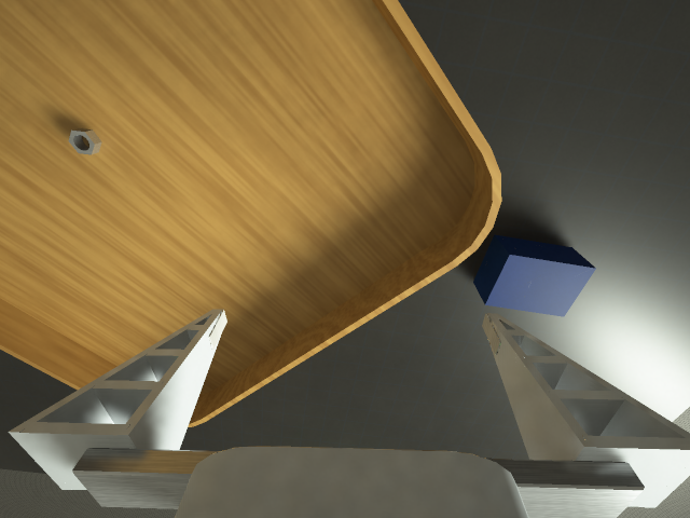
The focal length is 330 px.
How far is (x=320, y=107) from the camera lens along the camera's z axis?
0.136 m

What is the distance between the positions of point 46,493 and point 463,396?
95.06 inches

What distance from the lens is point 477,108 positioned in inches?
5.38

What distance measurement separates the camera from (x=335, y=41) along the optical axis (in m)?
0.124

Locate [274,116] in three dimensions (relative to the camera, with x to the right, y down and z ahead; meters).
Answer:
(-0.030, -0.060, 0.138)

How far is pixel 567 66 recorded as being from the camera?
5.04 inches

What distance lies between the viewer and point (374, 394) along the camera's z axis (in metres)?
0.234

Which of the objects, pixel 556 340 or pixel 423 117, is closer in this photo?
pixel 423 117

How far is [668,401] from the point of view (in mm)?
228

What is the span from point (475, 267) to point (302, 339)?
10.5 cm

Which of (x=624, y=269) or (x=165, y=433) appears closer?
(x=165, y=433)

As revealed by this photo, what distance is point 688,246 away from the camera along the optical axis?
166 mm

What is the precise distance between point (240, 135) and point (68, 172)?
0.281 ft

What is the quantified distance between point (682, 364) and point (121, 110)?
1.121 feet

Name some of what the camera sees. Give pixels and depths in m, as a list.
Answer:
- nut (81, 145): 0.144 m
- block (532, 275): 0.155 m
- tray (224, 179): 0.153 m

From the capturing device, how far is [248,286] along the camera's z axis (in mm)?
184

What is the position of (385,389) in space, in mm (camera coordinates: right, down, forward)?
(28, 91, 230)

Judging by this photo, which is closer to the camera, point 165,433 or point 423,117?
point 165,433
